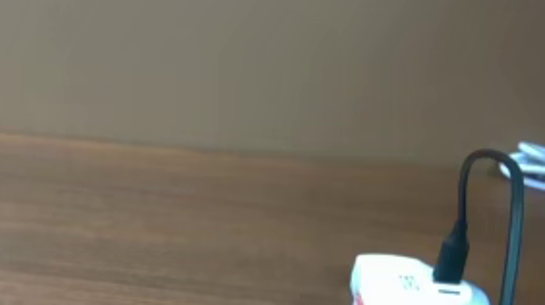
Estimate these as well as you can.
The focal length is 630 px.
the spot at pixel [412, 263] depth from viewpoint (cm): 39
depth at the spot at pixel [132, 37] (cm): 59
line length the spot at pixel [172, 26] to the spot at pixel [68, 58] (cm): 11
range the spot at pixel [356, 147] to the spot at pixel [132, 37] (cm): 25
